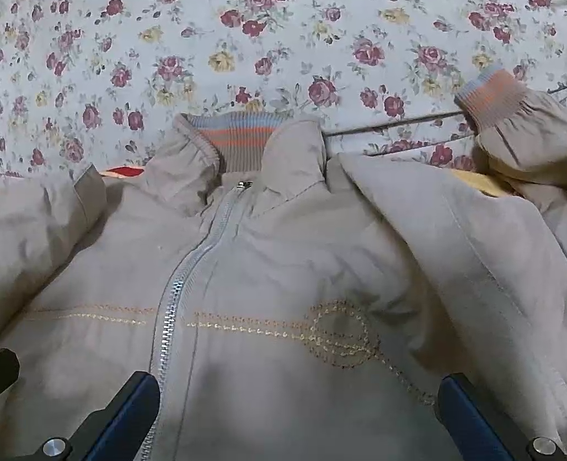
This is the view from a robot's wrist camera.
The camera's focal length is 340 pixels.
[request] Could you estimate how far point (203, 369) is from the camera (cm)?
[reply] Its depth is about 14.1 centimetres.
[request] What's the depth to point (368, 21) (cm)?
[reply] I'd say 28.4 centimetres.
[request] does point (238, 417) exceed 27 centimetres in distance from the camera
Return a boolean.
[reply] False
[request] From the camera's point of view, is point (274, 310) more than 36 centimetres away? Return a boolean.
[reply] False
